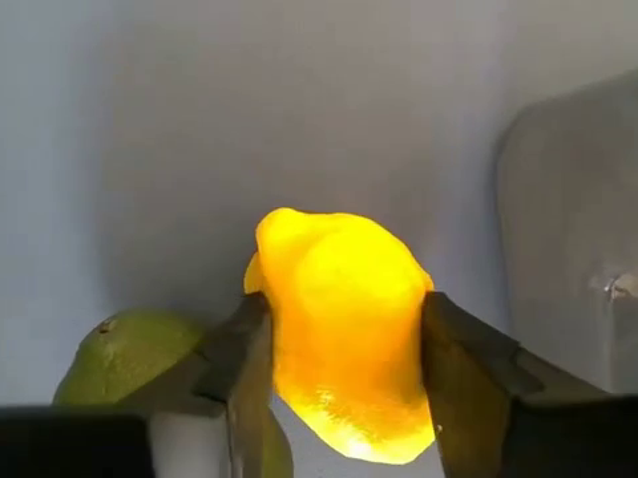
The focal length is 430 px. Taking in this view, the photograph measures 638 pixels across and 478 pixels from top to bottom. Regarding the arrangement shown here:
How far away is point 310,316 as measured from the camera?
99mm

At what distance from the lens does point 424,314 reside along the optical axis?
96 mm

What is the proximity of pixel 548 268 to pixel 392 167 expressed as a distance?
0.061 m

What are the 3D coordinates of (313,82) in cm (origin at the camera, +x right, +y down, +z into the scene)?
(-0.2, -4.3, 11.8)

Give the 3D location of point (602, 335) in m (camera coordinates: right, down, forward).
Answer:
(0.093, 0.032, 0.145)

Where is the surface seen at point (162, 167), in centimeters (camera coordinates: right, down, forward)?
(-4.4, -2.0, 12.0)

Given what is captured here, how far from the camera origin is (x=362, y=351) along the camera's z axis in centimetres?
9.9

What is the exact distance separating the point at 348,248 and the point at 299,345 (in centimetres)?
2.5

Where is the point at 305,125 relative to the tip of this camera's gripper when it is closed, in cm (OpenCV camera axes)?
(-1.1, -5.0, 1.1)

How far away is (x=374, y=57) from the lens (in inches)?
4.66

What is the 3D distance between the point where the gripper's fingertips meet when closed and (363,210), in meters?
0.034

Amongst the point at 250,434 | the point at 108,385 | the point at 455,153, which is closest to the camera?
the point at 250,434

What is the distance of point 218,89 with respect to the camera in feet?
0.381

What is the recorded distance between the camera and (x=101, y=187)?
0.119 metres

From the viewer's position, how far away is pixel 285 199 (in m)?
0.126

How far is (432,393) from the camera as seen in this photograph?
0.094 meters

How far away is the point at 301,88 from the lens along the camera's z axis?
0.118 m

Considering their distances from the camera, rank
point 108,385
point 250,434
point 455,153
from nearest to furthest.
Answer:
point 250,434, point 108,385, point 455,153

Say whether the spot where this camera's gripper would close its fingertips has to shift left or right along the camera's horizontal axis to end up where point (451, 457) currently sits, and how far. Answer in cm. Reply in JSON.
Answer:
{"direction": "right", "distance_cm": 1.9}

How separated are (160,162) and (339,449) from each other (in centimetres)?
9.1

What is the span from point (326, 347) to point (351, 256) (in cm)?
2.2

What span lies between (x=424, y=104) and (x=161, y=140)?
0.074m

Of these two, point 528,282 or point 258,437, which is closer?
point 258,437

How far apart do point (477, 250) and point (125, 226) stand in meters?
0.106

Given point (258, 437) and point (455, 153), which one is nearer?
point (258, 437)

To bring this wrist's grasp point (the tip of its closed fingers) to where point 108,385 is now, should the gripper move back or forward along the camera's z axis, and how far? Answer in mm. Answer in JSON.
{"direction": "back", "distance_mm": 19}

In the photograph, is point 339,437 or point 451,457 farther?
point 339,437
